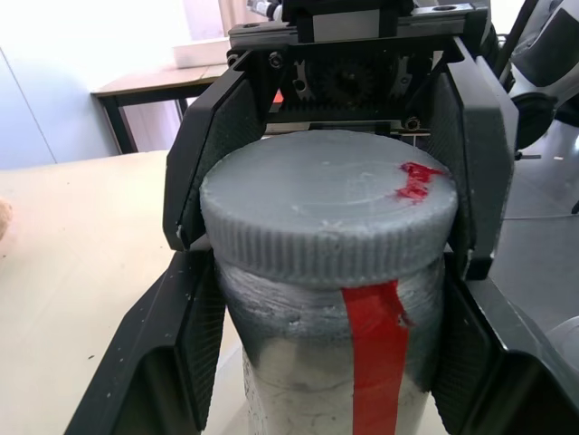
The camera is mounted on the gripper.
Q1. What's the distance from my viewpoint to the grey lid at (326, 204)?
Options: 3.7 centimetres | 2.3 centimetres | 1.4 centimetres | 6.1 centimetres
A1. 6.1 centimetres

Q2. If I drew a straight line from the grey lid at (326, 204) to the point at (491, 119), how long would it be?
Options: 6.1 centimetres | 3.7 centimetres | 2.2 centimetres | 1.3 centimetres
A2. 3.7 centimetres

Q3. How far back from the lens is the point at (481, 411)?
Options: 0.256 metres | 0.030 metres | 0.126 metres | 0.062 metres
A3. 0.062 metres

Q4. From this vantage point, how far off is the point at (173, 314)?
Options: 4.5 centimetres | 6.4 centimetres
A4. 6.4 centimetres

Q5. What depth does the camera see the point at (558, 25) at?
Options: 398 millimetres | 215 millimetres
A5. 215 millimetres

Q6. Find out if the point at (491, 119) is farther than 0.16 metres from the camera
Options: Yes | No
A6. No

